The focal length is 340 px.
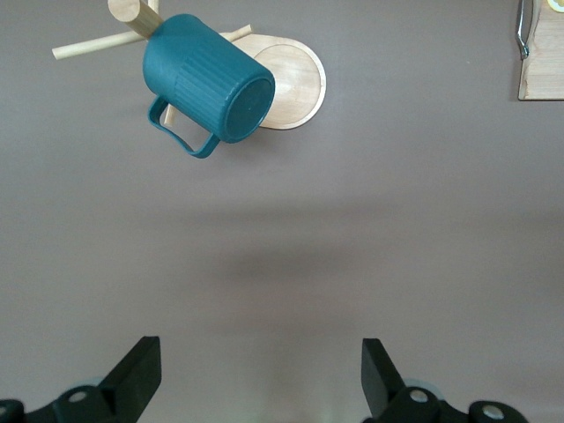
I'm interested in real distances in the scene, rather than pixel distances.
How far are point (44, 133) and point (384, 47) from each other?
565 mm

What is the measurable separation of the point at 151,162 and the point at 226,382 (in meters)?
0.439

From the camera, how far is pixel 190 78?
0.286 meters

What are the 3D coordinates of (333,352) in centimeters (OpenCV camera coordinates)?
(9.3, 26.1, 64.9)

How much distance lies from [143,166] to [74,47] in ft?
0.865

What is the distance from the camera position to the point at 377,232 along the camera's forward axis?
0.594m

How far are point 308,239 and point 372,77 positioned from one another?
28.4 cm

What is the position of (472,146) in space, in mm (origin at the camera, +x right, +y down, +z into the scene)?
(310, -113, 560)

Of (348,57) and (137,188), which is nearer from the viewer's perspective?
(348,57)

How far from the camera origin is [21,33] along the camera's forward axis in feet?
1.715

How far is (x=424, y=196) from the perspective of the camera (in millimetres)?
579

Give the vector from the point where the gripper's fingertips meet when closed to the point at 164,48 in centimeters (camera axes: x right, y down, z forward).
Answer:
(-9.2, -20.4, 12.4)

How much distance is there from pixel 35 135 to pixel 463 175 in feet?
2.344

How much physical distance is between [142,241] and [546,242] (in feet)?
2.339

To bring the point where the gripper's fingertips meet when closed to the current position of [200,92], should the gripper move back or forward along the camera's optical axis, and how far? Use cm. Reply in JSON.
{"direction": "forward", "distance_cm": 12.3}

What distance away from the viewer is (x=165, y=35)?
29.0 centimetres

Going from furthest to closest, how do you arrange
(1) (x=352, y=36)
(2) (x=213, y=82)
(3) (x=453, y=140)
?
(3) (x=453, y=140)
(1) (x=352, y=36)
(2) (x=213, y=82)

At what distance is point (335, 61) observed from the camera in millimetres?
530

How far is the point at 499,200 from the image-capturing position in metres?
0.580

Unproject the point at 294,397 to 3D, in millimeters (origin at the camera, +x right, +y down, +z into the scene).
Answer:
(20, 362, 673)

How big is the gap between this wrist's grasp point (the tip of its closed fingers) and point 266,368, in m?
0.547

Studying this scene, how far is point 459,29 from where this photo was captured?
1.704 feet

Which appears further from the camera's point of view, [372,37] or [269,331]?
[269,331]

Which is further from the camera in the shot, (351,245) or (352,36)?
(351,245)

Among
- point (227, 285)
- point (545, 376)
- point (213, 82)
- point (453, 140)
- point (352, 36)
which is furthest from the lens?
point (545, 376)

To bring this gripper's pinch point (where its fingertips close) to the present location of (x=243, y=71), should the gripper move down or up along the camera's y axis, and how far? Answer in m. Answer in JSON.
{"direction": "up", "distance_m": 0.183}

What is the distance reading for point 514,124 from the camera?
0.551 metres
